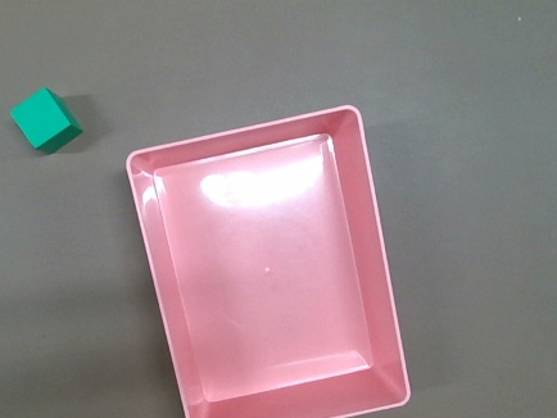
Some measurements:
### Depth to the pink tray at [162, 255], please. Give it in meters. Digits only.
0.575

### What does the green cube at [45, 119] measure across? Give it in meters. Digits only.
0.057

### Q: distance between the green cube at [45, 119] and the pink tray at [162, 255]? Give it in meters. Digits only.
0.196

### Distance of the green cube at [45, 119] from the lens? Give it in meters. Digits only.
0.541

